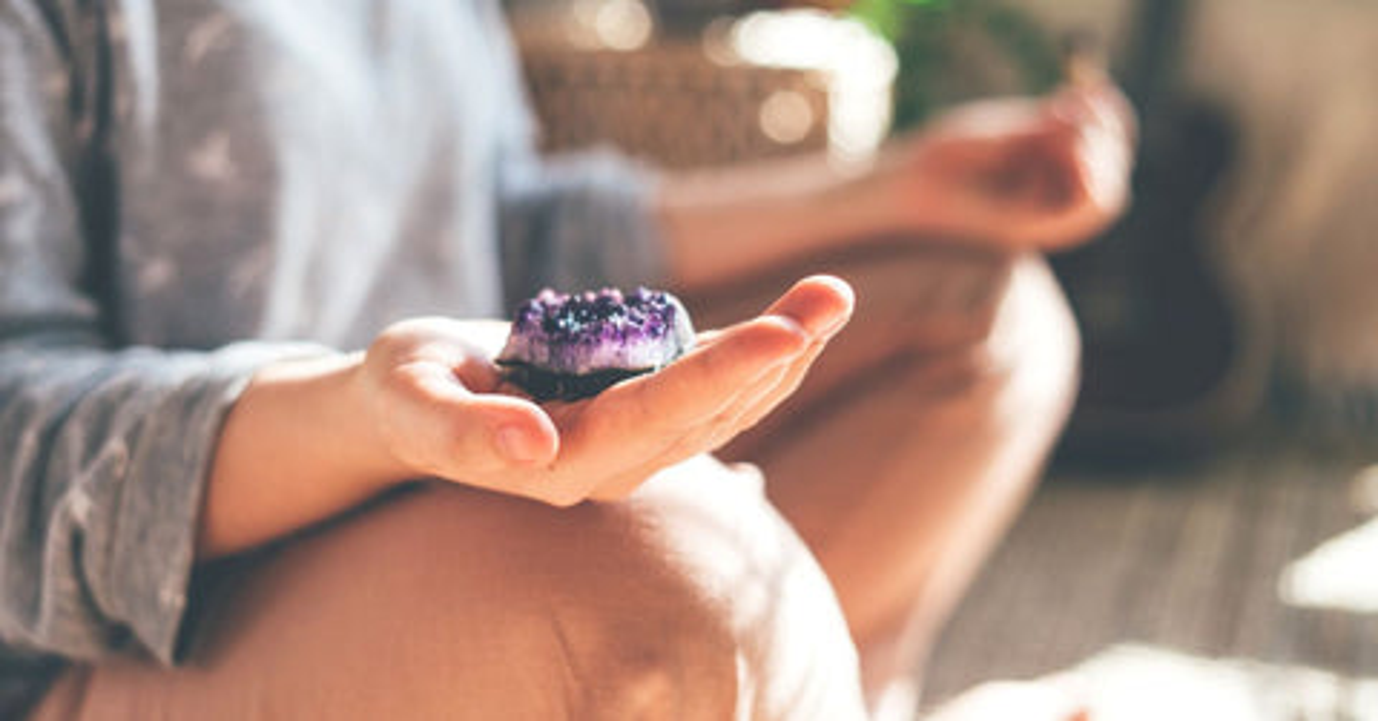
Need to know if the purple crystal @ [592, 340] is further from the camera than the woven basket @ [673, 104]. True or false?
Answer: False
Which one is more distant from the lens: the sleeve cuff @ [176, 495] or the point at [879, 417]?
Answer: point at [879, 417]
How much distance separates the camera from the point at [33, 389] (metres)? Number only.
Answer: 0.83
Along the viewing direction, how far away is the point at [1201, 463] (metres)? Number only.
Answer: 1.92
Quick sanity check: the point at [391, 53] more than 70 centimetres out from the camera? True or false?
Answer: True
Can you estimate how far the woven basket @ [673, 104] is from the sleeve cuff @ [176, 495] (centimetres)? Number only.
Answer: 93
